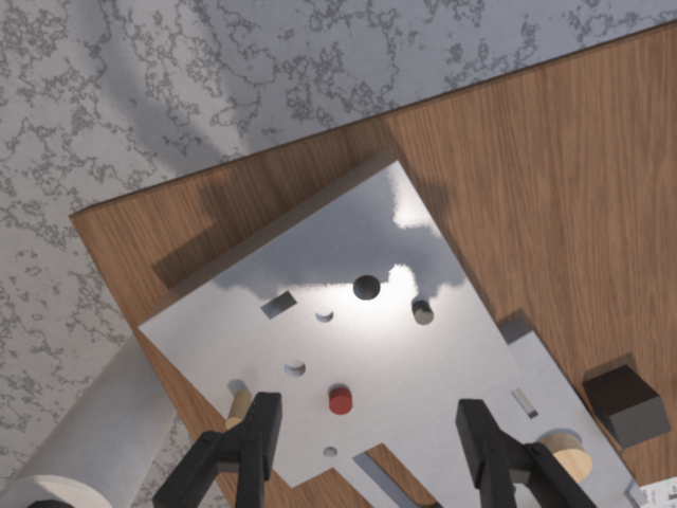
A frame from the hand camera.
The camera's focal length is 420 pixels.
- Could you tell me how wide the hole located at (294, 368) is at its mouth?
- 1.3 cm
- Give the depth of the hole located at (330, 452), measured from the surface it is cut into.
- 0.6 cm
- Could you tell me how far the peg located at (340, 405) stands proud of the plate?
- 0.8 cm
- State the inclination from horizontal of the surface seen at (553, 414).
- 0 degrees
